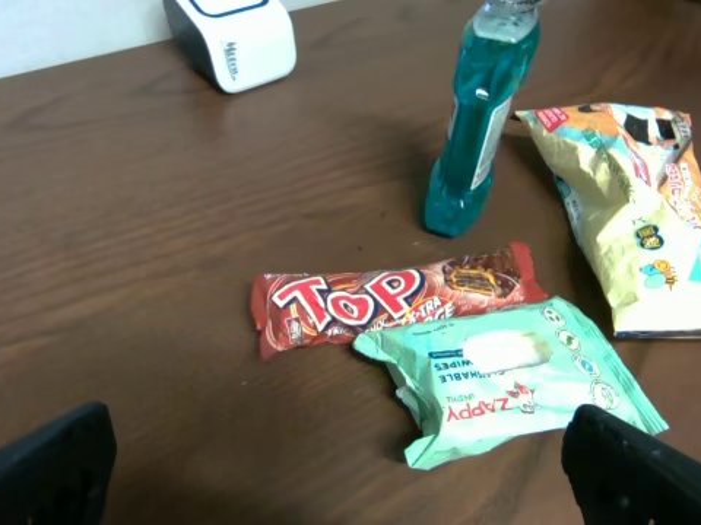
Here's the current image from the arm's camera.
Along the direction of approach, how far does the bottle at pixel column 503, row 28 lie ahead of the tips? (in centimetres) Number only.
18.9
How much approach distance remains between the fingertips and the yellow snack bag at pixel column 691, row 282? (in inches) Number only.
5.7
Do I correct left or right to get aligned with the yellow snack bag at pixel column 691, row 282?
right
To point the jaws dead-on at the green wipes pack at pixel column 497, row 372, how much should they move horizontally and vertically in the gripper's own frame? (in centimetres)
right by 7.5 and down by 6.8
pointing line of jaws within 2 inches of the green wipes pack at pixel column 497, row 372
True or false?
false
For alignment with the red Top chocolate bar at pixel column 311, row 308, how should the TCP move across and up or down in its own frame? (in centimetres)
left by 1.2 and down by 6.2
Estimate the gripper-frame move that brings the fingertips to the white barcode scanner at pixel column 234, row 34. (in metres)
left by 0.089, up by 0.071 and forward by 0.387
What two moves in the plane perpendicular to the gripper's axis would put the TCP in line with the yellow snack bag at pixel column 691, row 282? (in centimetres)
right by 18.5 and down by 4.4
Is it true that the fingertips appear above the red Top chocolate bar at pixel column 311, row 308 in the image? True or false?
false
